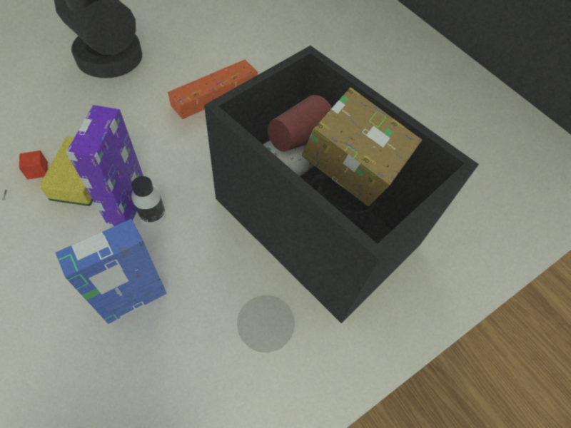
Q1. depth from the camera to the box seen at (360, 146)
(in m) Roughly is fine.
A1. 0.51

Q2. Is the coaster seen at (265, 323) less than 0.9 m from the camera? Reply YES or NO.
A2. YES

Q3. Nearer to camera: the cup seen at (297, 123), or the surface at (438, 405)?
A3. cup seen at (297, 123)

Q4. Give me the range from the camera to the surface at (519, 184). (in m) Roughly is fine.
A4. 0.80

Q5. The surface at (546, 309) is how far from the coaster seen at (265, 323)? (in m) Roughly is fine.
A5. 1.52

